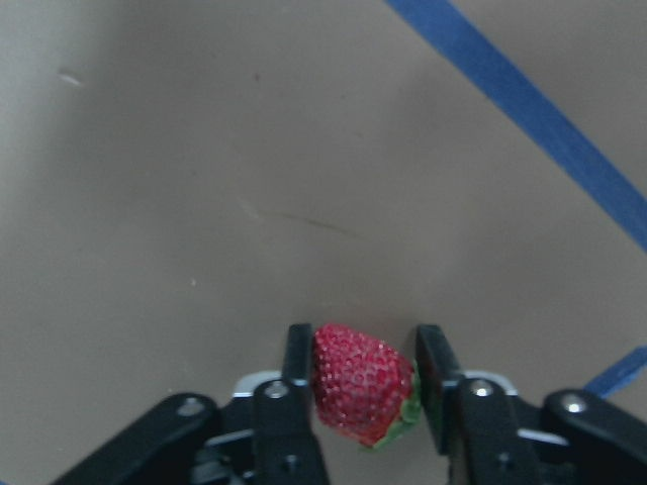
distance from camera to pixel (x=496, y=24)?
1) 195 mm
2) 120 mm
2

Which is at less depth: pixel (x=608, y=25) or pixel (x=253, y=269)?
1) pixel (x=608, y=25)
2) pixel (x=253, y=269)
1

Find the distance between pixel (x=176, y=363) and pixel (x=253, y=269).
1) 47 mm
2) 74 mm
1

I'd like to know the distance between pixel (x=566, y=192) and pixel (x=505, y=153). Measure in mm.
22 mm

